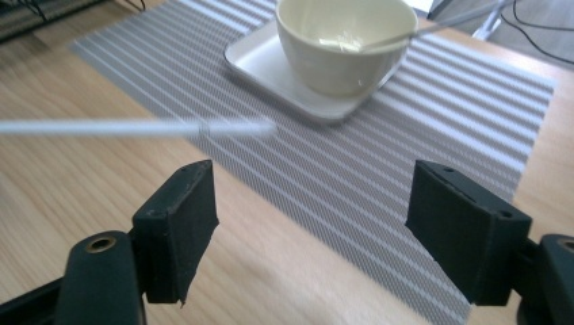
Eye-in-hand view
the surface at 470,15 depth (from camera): 1591 mm
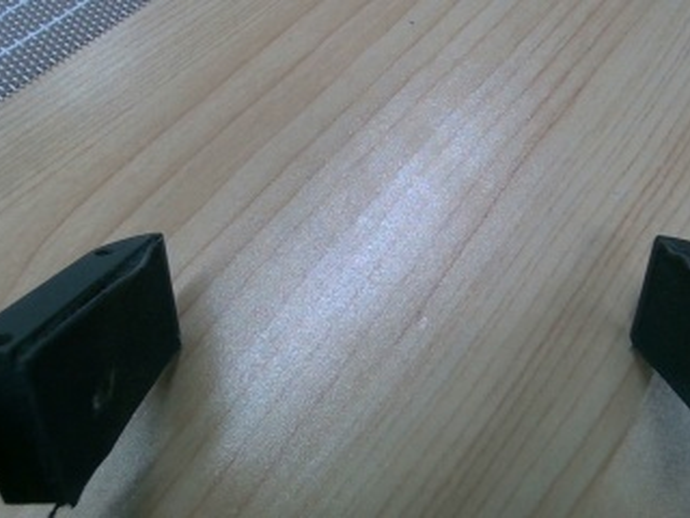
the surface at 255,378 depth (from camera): 96 mm
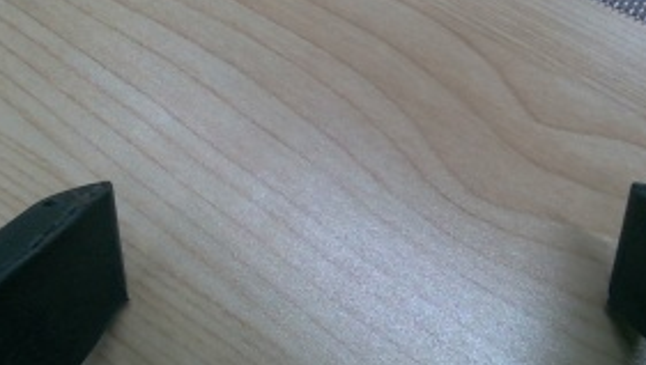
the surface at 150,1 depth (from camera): 128 mm
